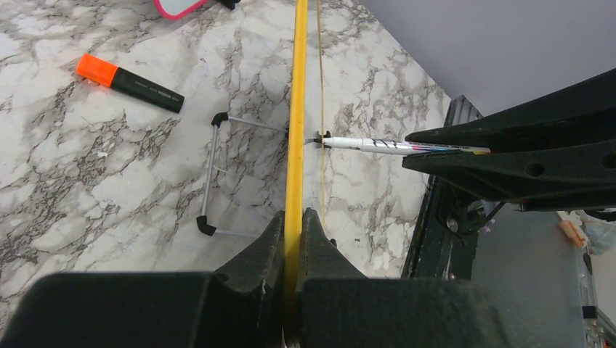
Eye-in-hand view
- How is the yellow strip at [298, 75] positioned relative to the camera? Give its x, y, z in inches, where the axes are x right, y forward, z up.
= (-0.2, 5.7, 1.8)
